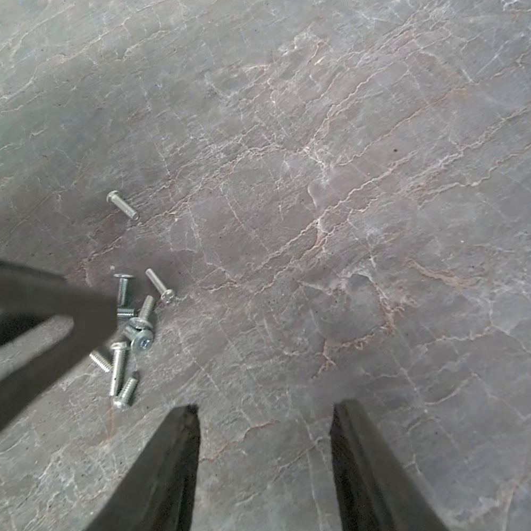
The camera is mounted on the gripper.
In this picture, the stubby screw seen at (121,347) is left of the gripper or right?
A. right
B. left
B
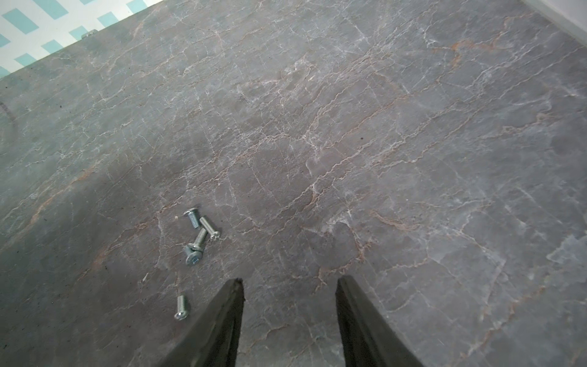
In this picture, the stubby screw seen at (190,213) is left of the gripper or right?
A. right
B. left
B
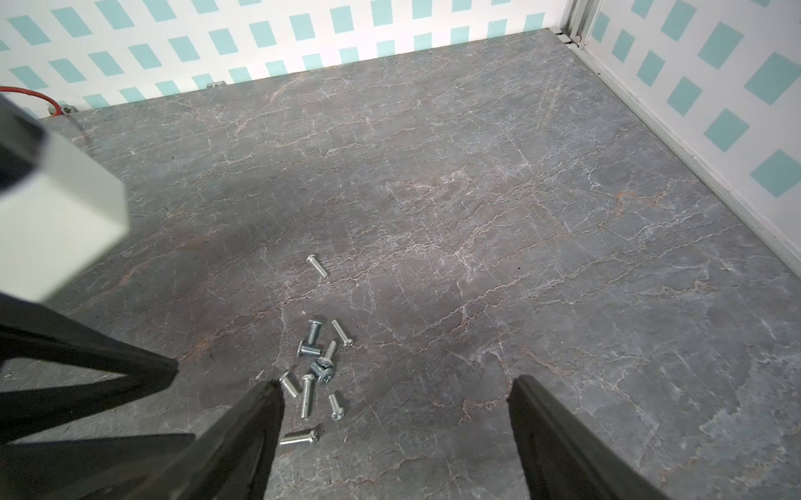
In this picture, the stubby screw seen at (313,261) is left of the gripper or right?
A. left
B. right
A
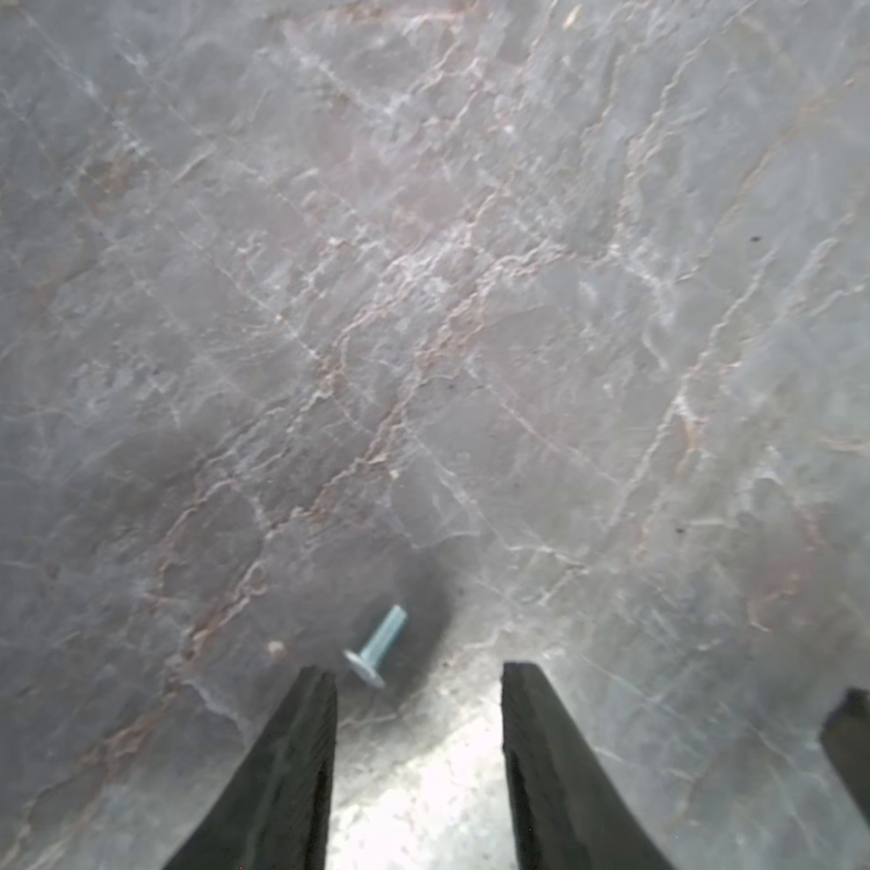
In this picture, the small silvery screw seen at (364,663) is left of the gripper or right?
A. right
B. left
B
